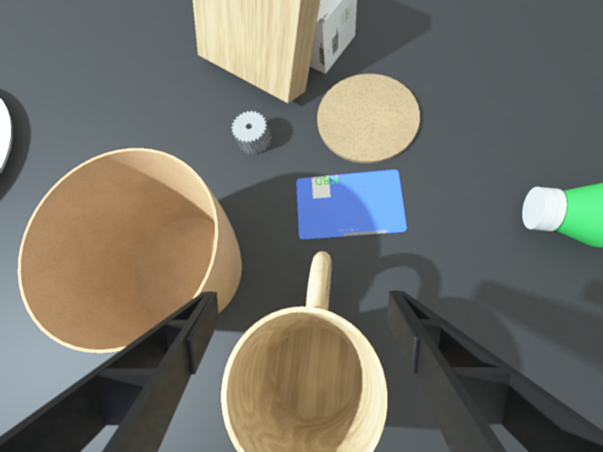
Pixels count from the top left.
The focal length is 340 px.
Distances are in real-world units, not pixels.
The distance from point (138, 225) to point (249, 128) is 0.122 m.
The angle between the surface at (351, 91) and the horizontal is 0 deg.
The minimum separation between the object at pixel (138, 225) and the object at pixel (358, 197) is 0.049 m.
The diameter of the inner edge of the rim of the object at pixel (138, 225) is 0.113 m.
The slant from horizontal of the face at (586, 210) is 24 deg.
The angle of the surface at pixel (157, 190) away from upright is 8 deg.
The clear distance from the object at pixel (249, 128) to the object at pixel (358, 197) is 0.042 m.
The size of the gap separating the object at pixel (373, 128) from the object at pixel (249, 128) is 0.043 m.
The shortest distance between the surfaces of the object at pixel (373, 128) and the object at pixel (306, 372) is 0.102 m.
